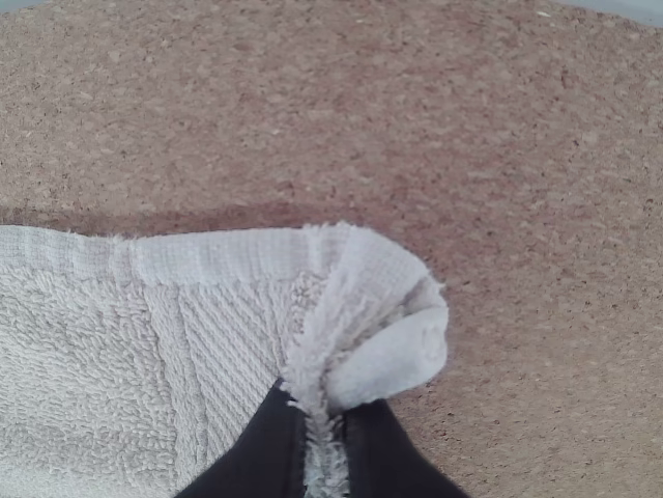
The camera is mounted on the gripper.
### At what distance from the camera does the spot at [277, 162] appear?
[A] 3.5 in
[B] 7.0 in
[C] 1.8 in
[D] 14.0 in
A

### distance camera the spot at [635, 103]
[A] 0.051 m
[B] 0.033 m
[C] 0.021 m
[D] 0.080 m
D

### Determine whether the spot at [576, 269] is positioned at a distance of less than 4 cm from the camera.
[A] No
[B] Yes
A

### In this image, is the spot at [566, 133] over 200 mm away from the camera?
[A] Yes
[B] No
B

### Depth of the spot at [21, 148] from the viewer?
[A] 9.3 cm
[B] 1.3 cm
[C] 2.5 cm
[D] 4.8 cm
A

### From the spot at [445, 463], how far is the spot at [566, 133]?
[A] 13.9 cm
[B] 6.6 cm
B

